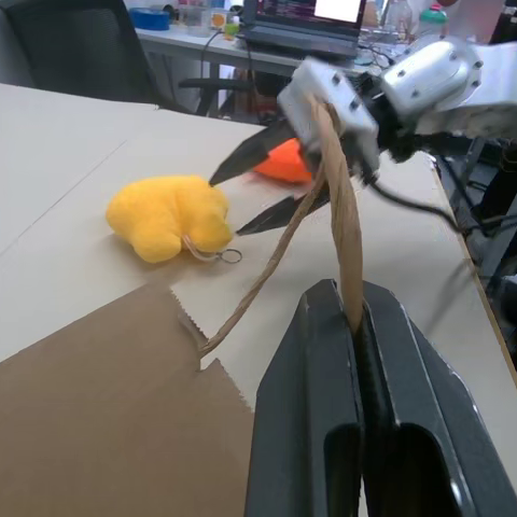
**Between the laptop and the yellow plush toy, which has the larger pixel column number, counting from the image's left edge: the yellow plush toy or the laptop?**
the laptop

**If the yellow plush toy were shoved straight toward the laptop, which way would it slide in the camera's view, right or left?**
right

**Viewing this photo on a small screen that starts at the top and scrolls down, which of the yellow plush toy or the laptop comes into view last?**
the yellow plush toy

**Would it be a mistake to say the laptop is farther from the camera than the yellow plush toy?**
no

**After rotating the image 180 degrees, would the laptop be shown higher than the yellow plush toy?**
no

